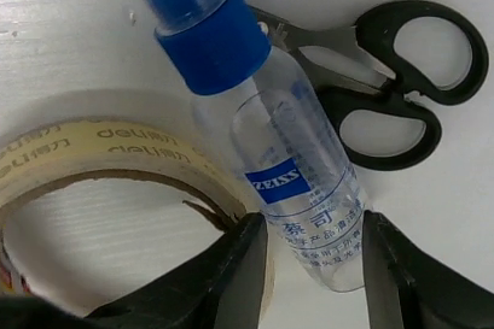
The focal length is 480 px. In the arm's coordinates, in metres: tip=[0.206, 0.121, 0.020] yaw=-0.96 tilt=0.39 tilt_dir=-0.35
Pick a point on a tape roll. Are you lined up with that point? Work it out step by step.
Tape roll: at (53, 157)
Where the gripper would land: (311, 221)
Offset right in the picture ≈ -0.064 m
Offset up in the picture ≈ 0.036 m
Picture right, in the arm's axes = (cos(yaw), sin(yaw)) = (cos(-0.96), sin(-0.96)) = (0.574, -0.819)
Picture up, in the arm's axes = (-sin(yaw), cos(yaw)) = (0.819, 0.574)
Move = offset right × picture right + offset up × picture up = -0.064 × (0.574, -0.819) + 0.036 × (0.819, 0.574) = (-0.007, 0.073) m
New position = tip + move = (0.206, 0.121) + (-0.007, 0.073) = (0.199, 0.194) m
Distance to move = √((-0.007)² + 0.073²) = 0.073 m
Lined up (within 0.02 m)? 0.073 ≥ 0.02, so no
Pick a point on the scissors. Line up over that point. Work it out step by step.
Scissors: at (343, 95)
Where the gripper would land: (311, 221)
Offset right in the picture ≈ 0.017 m
Offset up in the picture ≈ 0.032 m
Picture right, in the arm's axes = (cos(yaw), sin(yaw)) = (cos(-0.96), sin(-0.96)) = (0.574, -0.819)
Picture up, in the arm's axes = (-sin(yaw), cos(yaw)) = (0.819, 0.574)
Move = offset right × picture right + offset up × picture up = 0.017 × (0.574, -0.819) + 0.032 × (0.819, 0.574) = (0.036, 0.004) m
New position = tip + move = (0.206, 0.121) + (0.036, 0.004) = (0.242, 0.125) m
Distance to move = √(0.036² + 0.004²) = 0.036 m
Already lined up (within 0.02 m)? 0.036 ≥ 0.02, so no
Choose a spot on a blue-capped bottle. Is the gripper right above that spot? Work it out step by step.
Blue-capped bottle: at (260, 117)
Where the gripper would land: (311, 221)
Offset right in the picture ≈ -0.013 m
Offset up in the picture ≈ 0.044 m
Picture right, in the arm's axes = (cos(yaw), sin(yaw)) = (cos(-0.96), sin(-0.96)) = (0.574, -0.819)
Picture up, in the arm's axes = (-sin(yaw), cos(yaw)) = (0.819, 0.574)
Move = offset right × picture right + offset up × picture up = -0.013 × (0.574, -0.819) + 0.044 × (0.819, 0.574) = (0.029, 0.036) m
New position = tip + move = (0.206, 0.121) + (0.029, 0.036) = (0.235, 0.157) m
Distance to move = √(0.029² + 0.036²) = 0.046 m
Lined up (within 0.02 m)? 0.046 ≥ 0.02, so no
